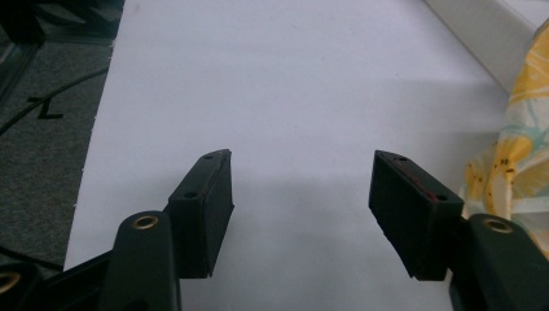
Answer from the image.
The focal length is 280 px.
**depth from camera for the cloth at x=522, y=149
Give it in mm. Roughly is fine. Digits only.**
99

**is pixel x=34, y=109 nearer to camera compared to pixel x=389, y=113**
No

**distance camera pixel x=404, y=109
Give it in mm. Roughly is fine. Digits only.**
174

